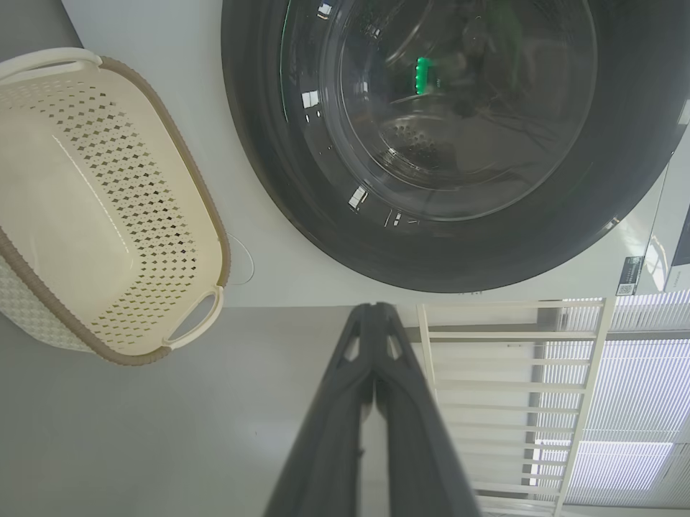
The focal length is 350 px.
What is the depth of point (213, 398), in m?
0.613
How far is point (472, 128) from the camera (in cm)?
41.6
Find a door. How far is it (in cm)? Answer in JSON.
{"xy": [269, 180], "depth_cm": 41.1}
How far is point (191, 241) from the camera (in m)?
0.481
